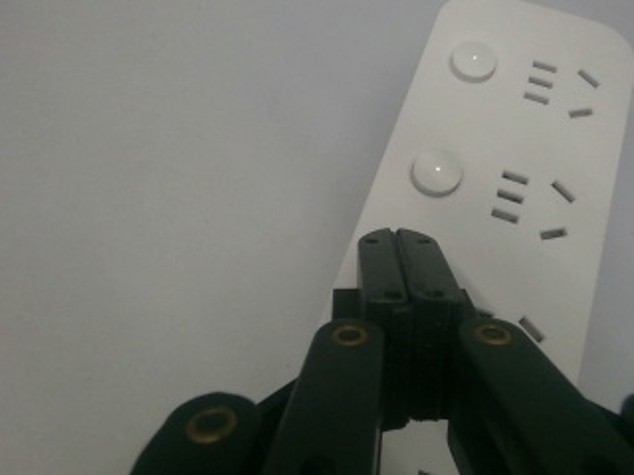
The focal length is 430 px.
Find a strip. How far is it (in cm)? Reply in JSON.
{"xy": [539, 127], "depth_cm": 13.2}
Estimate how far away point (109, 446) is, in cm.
13.3
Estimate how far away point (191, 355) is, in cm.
14.2
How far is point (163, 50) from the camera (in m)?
0.183
